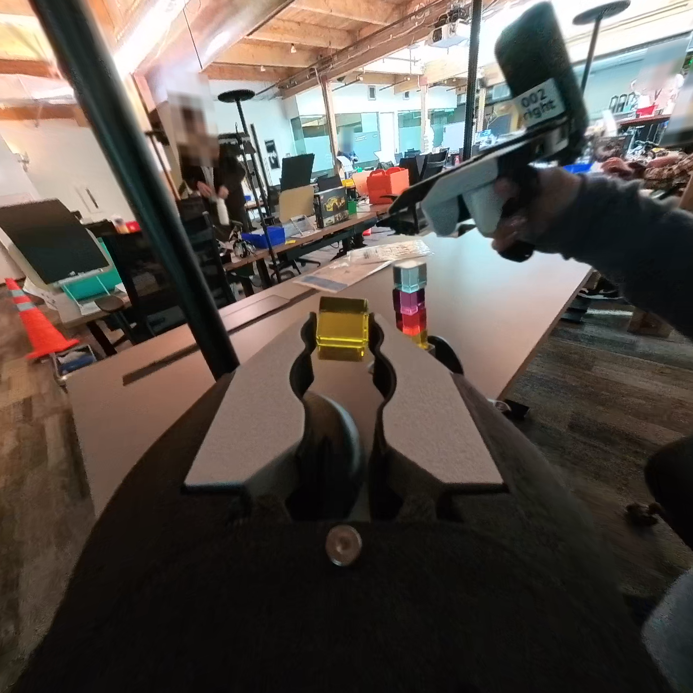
[request] Tell me the distance from the viewpoint to the point at (278, 489). Tell me briefly.
[reply] From the lens, the point at (278, 489) is about 6.7 cm away.
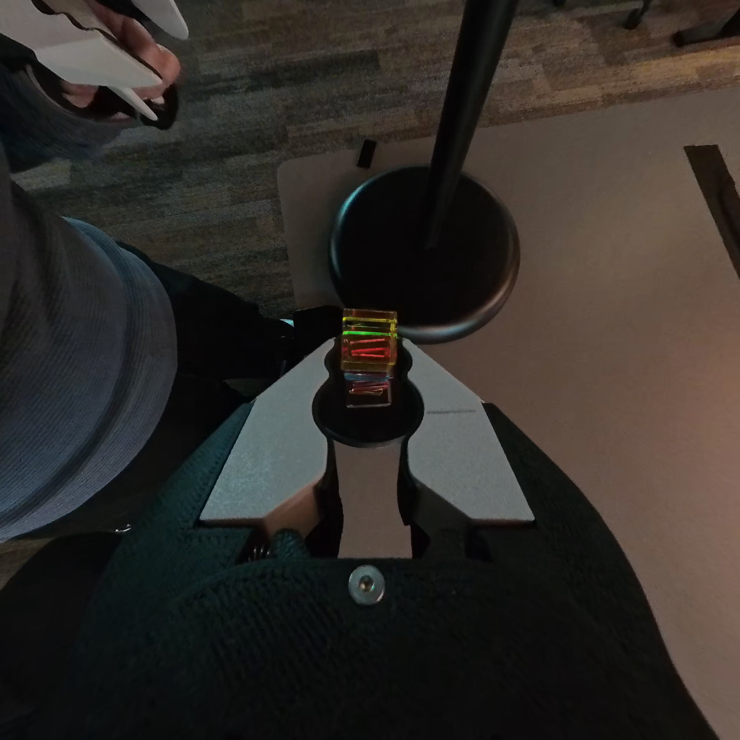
[request] Tell me the distance from the viewpoint to the yellow cube at (369, 340). Tell me briefly.
[reply] From the lens, the yellow cube at (369, 340) is about 13.5 cm away.
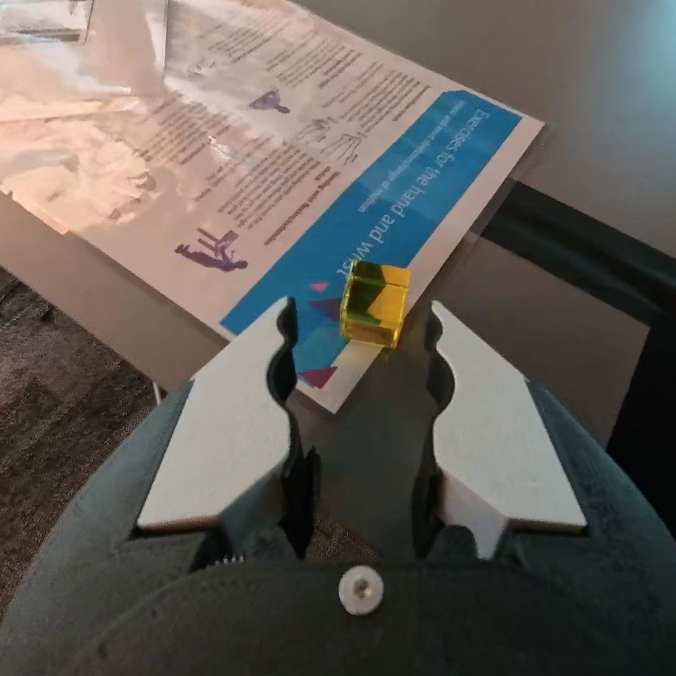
[request] Tell me the distance from the viewpoint to the point at (488, 61). Tell me briefly.
[reply] From the lens, the point at (488, 61) is about 24.3 cm away.
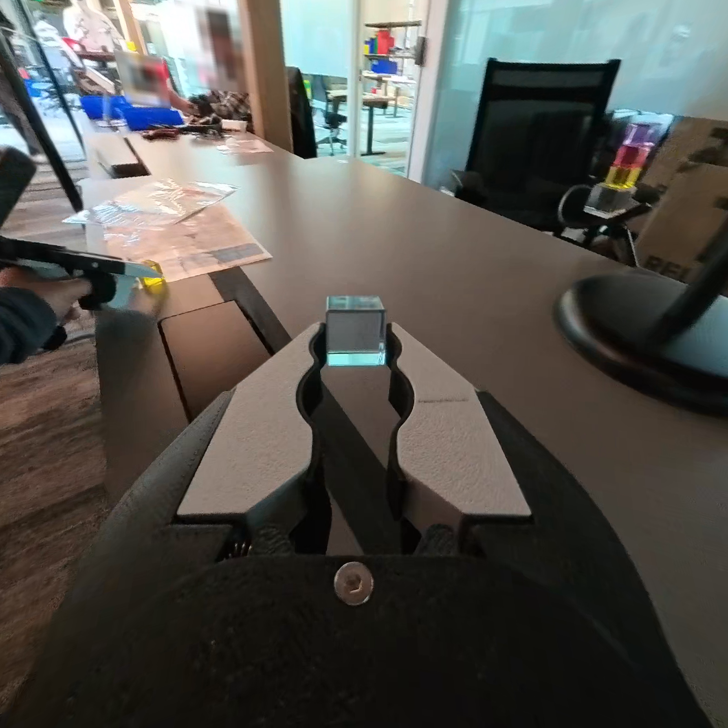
[request] Tell me the distance from the viewpoint to the brown table at (453, 269). Tell me briefly.
[reply] From the lens, the brown table at (453, 269) is about 52.1 cm away.
